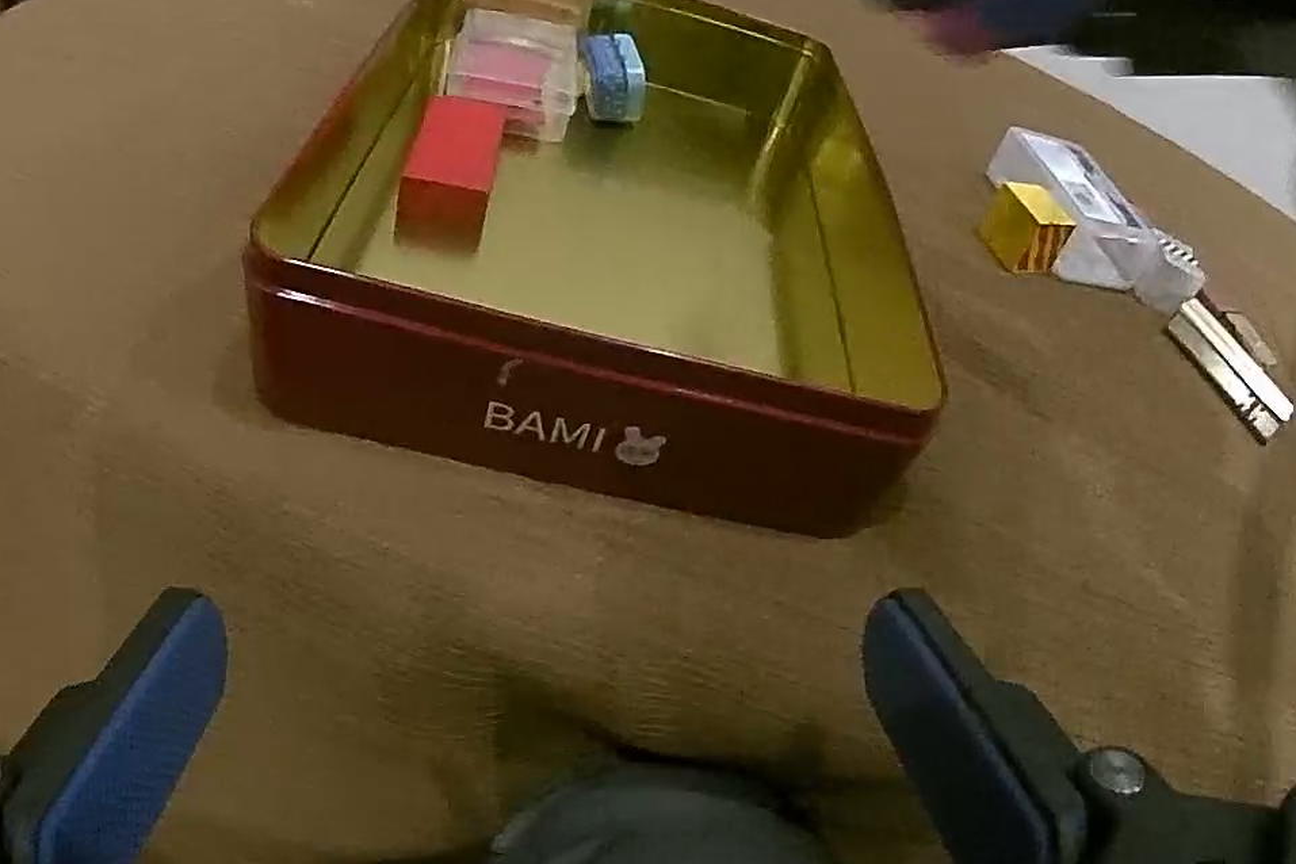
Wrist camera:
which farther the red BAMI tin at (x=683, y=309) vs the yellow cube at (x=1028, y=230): The yellow cube.
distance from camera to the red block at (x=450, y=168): 0.282 m.
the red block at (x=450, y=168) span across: 0.031 m.
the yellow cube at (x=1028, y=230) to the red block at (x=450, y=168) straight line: 0.256 m.
